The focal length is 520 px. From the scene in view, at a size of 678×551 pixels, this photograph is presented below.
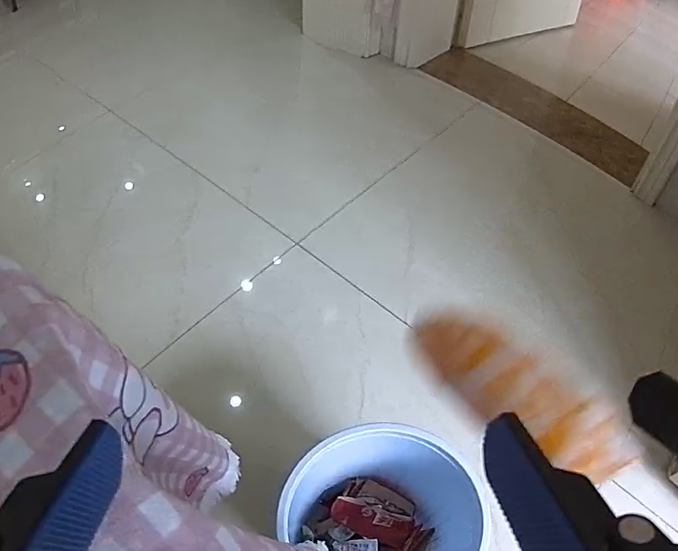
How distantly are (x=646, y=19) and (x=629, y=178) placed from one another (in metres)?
1.725

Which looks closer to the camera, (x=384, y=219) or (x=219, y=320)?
(x=219, y=320)

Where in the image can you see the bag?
(514, 388)

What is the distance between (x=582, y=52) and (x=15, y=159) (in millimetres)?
2088

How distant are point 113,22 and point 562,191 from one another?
1.767 m

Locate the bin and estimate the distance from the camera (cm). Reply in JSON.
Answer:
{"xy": [379, 522], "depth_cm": 67.5}

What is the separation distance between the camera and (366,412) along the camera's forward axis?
874 mm

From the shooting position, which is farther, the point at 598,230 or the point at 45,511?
the point at 598,230

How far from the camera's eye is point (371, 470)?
0.689 metres

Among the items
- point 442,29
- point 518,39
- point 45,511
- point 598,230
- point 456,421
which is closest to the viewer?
point 45,511

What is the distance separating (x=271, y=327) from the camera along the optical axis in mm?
967

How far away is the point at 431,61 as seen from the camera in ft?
5.291

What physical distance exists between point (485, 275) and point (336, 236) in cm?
33.0

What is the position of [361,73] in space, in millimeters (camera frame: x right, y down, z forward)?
(77, -632, 1540)

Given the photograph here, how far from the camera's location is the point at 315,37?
5.471ft

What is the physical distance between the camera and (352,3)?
1.467m

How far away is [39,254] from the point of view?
104.2 cm

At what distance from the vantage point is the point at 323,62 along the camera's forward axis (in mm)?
1568

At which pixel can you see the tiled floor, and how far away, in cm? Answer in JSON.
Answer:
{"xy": [213, 161], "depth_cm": 124.8}

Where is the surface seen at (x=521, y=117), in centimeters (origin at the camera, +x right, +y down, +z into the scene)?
(55.9, -47.7, 145.3)
